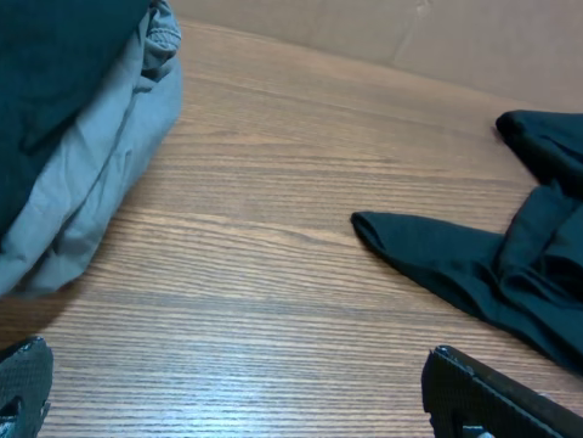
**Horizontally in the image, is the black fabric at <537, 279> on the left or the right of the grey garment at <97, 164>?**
right

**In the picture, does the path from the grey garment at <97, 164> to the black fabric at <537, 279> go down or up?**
down

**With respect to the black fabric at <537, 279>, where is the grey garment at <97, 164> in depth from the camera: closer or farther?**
closer

